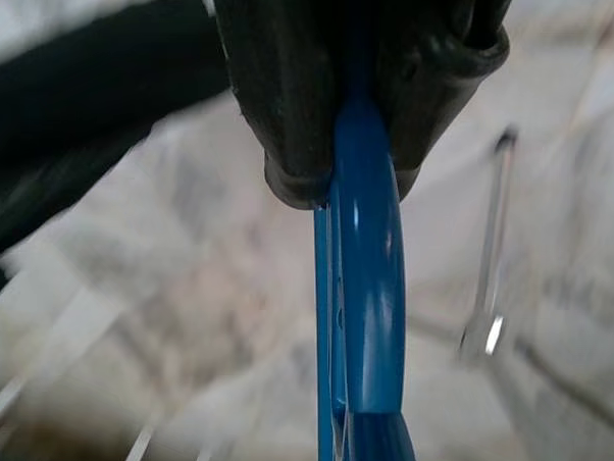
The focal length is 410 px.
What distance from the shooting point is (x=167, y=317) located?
971 mm

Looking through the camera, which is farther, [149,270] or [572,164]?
[149,270]

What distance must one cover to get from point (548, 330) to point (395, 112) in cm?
99.5

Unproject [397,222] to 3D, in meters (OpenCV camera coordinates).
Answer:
(0.014, -0.001, 0.064)

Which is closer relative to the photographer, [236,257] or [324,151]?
[324,151]

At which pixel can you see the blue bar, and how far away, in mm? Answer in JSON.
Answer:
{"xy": [362, 289], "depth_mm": 62}

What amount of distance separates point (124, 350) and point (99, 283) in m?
0.212

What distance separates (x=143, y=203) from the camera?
0.843 m

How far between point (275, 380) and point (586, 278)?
762 millimetres

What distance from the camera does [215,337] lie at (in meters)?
0.988

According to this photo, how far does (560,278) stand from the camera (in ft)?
2.701

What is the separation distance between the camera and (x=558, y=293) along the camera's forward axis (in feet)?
2.744

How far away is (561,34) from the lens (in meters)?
0.616

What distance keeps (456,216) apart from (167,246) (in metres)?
0.611

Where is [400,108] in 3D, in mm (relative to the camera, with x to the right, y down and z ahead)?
(15, -20, 65)

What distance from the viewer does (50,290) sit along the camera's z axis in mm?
963

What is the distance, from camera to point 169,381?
3.544ft

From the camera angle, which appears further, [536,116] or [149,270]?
[149,270]
